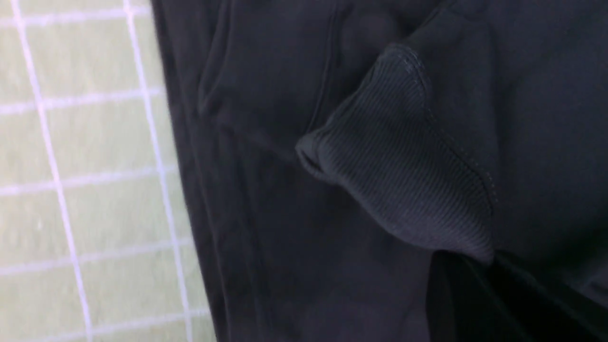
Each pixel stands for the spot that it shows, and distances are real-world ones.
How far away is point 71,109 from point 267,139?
0.093 metres

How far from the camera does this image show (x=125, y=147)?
0.208 meters

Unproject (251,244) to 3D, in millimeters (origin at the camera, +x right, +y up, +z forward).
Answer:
(-26, -33, 209)

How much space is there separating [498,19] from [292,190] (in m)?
0.127

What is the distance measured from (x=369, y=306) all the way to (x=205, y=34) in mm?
153

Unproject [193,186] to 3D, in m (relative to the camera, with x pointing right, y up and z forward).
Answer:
(-0.055, -0.005, 0.209)

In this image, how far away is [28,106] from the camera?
198 millimetres

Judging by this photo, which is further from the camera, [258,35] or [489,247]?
[258,35]

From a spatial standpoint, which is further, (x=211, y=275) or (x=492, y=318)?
(x=211, y=275)

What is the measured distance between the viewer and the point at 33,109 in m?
0.198

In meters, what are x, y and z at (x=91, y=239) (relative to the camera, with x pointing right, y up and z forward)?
(-0.104, -0.031, 0.210)

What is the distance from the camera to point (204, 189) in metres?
0.208

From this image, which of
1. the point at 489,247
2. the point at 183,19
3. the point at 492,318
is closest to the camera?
the point at 492,318

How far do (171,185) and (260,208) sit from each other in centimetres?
4.7

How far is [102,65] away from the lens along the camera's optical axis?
7.95 inches

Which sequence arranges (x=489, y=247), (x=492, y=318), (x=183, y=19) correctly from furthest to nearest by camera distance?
(x=183, y=19) → (x=489, y=247) → (x=492, y=318)

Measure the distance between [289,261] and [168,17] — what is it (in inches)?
5.04

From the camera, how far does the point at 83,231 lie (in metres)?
0.209

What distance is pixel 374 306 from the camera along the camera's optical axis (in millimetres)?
214

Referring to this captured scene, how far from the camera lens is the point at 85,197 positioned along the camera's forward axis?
207mm

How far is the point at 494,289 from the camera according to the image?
9.9 cm

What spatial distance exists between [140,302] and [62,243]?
0.047 meters

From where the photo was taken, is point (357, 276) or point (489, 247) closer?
point (489, 247)
